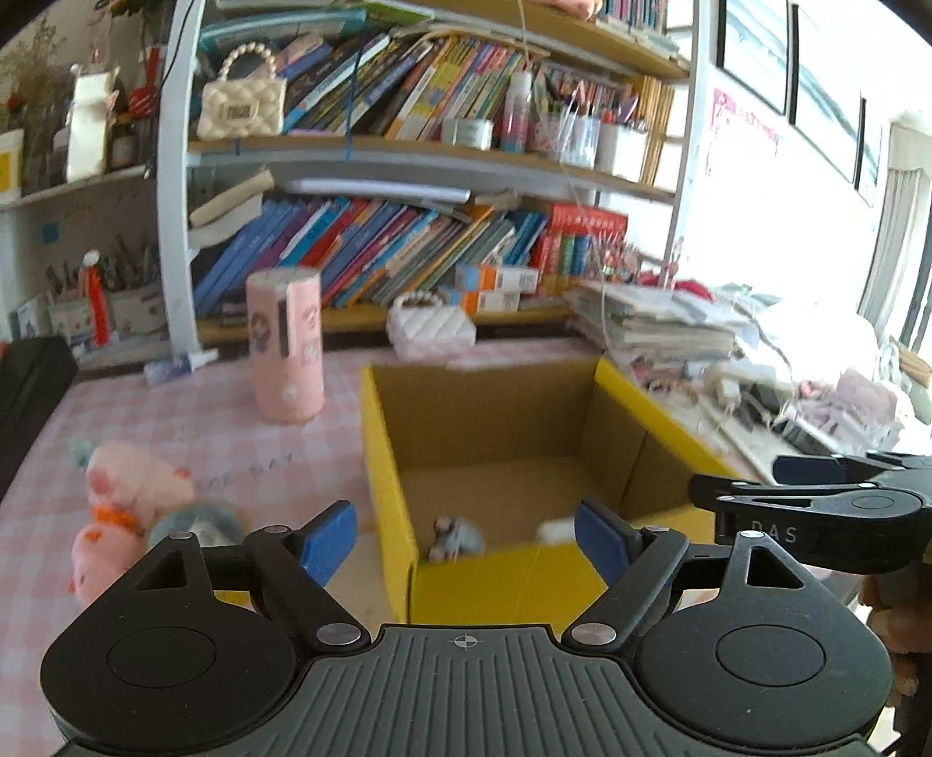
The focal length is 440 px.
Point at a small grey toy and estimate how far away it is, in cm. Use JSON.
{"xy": [458, 537], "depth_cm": 33.3}
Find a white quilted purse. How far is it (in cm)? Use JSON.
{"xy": [430, 329], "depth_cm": 64.9}
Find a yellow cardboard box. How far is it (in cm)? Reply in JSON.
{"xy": [389, 466], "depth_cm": 24.8}
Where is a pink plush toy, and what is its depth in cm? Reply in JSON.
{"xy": [126, 495], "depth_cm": 26.2}
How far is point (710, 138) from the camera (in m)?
1.077
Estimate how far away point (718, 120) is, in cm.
105.1
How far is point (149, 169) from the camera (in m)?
0.420
